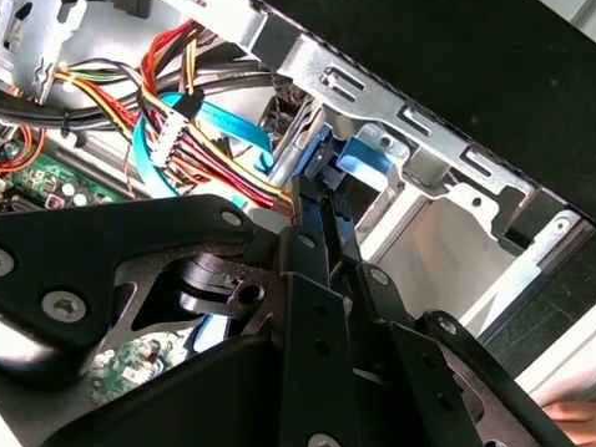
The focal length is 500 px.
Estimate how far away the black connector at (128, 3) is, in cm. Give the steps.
Physical span ≈ 2.0 cm
Edges: (114, 3), (150, 3)
Span in pixels = 150 - 114 = 36 px
Depth = focal length · physical span / span in pixels = 500 · 2.0 / 36 = 27.8 cm
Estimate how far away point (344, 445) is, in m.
0.07
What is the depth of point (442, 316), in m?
0.13
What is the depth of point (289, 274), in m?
0.10
